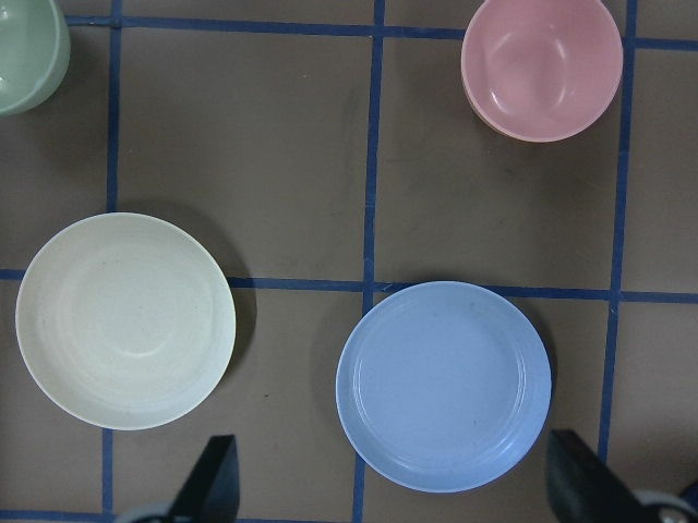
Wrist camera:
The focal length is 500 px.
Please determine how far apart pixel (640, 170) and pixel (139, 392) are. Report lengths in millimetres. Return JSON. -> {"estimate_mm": 530}
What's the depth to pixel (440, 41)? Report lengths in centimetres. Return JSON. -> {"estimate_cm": 48}
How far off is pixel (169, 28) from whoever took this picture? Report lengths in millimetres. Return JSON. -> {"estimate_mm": 476}
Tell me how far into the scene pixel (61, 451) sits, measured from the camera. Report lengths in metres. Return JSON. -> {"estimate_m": 0.49}
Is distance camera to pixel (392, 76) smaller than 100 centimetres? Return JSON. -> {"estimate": true}
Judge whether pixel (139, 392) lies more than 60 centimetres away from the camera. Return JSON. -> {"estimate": false}
